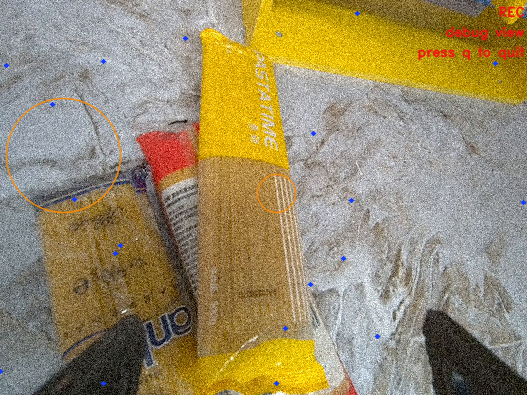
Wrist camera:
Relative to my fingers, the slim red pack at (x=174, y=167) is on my left.
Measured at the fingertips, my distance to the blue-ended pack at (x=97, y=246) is 15.9 centimetres.
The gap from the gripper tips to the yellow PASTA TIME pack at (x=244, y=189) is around 13.9 centimetres.
